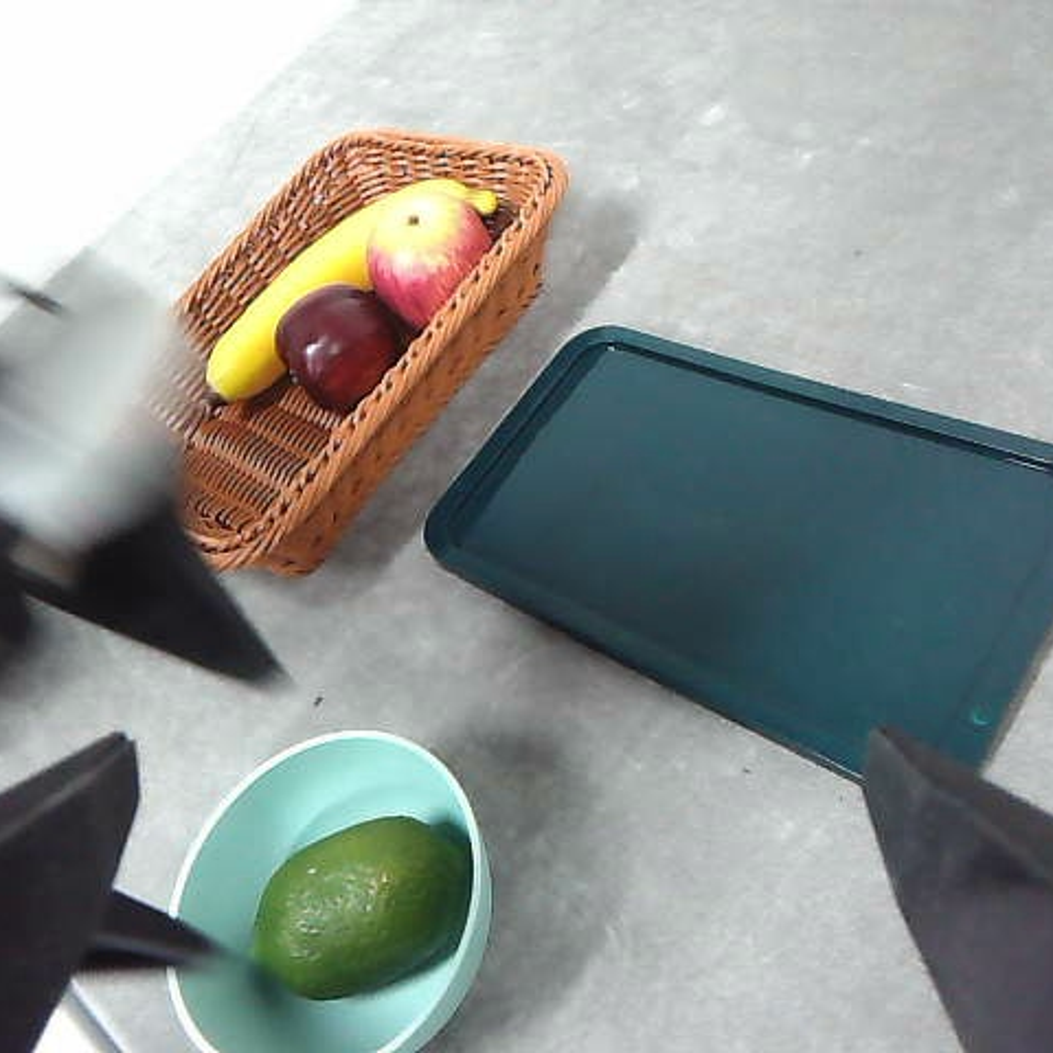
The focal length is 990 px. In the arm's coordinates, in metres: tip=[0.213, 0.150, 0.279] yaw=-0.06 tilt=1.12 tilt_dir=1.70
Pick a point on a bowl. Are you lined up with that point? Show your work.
Bowl: pixel (229, 878)
Where the gripper would land if it went straight down: below the image
Gap right in the image ≈ -0.188 m
Gap up in the image ≈ 0.086 m
Image right, in the arm's axes = (cos(yaw), sin(yaw)) = (cos(-0.06), sin(-0.06)) = (0.998, -0.060)
Image up, in the arm's axes = (-sin(yaw), cos(yaw)) = (0.060, 0.998)
Move = gap right * image right + gap up * image up = -0.188 * (0.998, -0.060) + 0.086 * (0.060, 0.998) = (-0.182, 0.097) m
Goal = tip + move = (0.213, 0.150) + (-0.182, 0.097) = (0.031, 0.247) m
Distance to move = sqrt((-0.182)^2 + 0.097^2) = 0.206 m
Lined up (within 0.02 m)? 0.206 >= 0.02, so no
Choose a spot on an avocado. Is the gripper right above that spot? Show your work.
Avocado: pixel (363, 907)
Where the gripper would land if it went straight down: below the image
Gap right in the image ≈ -0.128 m
Gap up in the image ≈ 0.066 m
Image right, in the arm's axes = (cos(yaw), sin(yaw)) = (cos(-0.06), sin(-0.06)) = (0.998, -0.060)
Image up, in the arm's axes = (-sin(yaw), cos(yaw)) = (0.060, 0.998)
Move = gap right * image right + gap up * image up = -0.128 * (0.998, -0.060) + 0.066 * (0.060, 0.998) = (-0.124, 0.074) m
Goal = tip + move = (0.213, 0.150) + (-0.124, 0.074) = (0.089, 0.224) m
Distance to move = sqrt((-0.124)^2 + 0.074^2) = 0.144 m
Lined up (within 0.02 m)? 0.144 >= 0.02, so no
